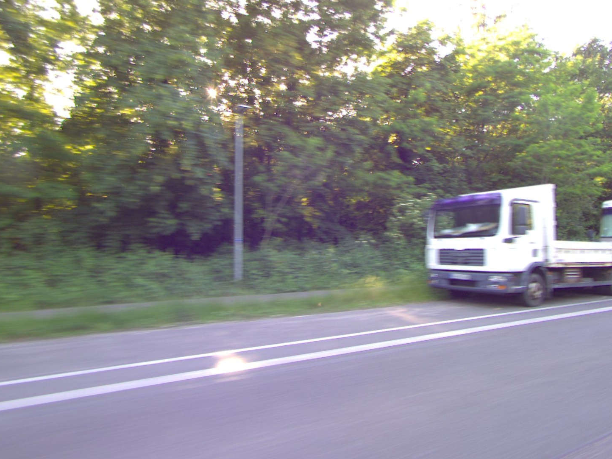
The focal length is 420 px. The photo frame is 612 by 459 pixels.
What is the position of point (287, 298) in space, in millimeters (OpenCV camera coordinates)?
(-423, 1507, 9442)

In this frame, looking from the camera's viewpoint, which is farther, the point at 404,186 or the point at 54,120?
the point at 404,186

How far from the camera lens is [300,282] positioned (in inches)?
521

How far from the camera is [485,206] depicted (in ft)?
36.6

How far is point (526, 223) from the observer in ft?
34.0

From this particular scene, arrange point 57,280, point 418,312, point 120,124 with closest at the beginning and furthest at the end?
point 418,312
point 57,280
point 120,124

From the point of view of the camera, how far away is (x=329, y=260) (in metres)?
15.1

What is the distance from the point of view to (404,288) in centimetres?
1104

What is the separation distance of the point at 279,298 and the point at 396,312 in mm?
2600

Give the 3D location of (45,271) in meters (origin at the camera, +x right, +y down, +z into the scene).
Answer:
(-6.98, 1.09, 10.93)

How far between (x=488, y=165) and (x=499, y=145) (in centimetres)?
475

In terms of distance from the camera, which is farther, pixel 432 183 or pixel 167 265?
pixel 432 183

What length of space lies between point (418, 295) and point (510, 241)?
8.18ft

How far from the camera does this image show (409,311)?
866 cm

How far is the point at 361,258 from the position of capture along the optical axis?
15.9 meters

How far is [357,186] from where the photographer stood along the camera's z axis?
2086cm

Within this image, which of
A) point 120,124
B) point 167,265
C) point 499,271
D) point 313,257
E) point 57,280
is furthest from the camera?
point 313,257

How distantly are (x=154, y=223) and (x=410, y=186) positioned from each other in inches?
470

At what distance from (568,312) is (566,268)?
2.65m

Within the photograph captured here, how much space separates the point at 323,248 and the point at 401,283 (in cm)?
576

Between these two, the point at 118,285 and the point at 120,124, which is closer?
the point at 118,285

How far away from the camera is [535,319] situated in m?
7.85

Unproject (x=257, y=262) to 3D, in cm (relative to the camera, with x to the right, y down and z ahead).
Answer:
(-157, 104, 1350)
